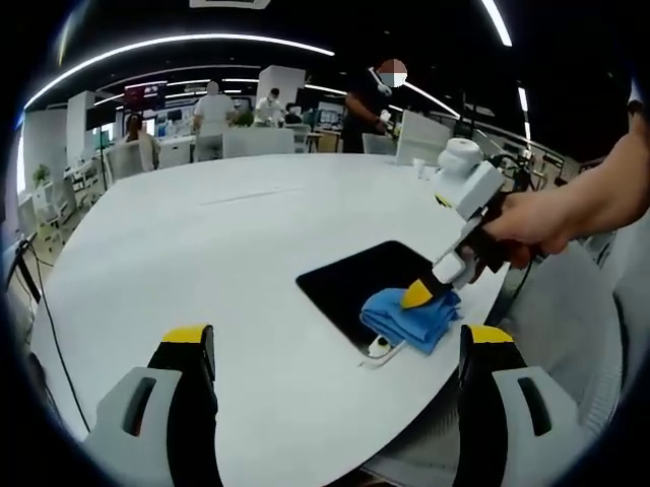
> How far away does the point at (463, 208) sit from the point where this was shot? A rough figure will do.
17 cm.
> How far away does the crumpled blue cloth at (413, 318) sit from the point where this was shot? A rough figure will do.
23 cm.
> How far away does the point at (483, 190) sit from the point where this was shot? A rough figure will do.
16 cm.
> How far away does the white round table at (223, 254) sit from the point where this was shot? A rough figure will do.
34 cm.
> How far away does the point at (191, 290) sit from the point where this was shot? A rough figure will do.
26 cm.
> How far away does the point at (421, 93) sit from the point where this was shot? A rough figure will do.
409 cm.
